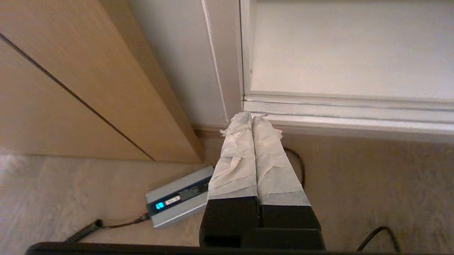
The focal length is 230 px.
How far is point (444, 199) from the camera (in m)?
0.63
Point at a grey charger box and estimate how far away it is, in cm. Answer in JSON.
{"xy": [177, 199], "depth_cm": 63.1}
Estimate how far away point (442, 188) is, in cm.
63.8
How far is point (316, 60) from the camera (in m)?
0.76
